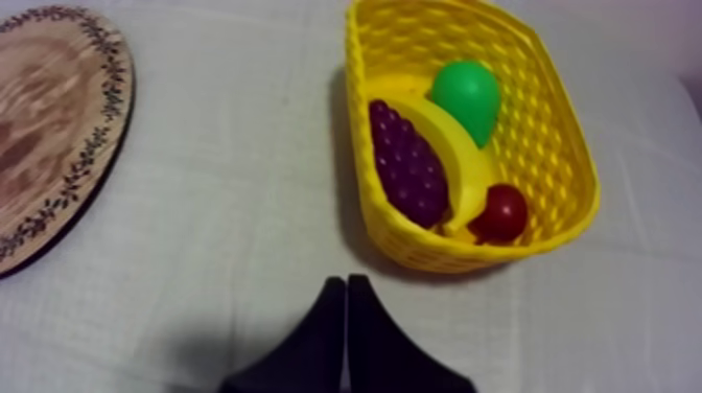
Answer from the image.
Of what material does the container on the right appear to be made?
Yellow plastic

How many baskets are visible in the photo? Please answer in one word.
One

The green pear at <467, 93> — depth in inches?
about 12.4 inches

which one is more distant the small red fruit at <502, 212> or the yellow basket at <569, 225>
the small red fruit

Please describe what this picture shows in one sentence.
A yellow basket holding toy fruit, including a banana, purple grapes, a green item and a red item, rests on a pale cloth surface beside a round, wood-patterned item with a decorative border, while a dark gripper is visible at the bottom edge.

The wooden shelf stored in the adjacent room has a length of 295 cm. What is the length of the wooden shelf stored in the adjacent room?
295 cm

